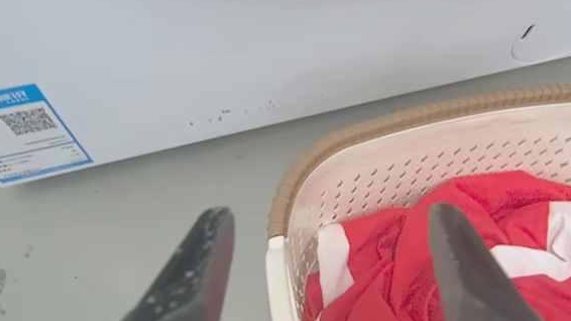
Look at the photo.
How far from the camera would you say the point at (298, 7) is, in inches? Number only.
13

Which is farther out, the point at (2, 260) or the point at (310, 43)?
point at (2, 260)

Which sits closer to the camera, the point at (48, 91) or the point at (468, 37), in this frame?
point at (48, 91)

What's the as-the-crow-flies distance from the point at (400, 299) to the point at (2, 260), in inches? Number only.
13

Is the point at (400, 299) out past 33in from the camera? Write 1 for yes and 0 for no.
0

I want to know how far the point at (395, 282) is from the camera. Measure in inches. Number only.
13

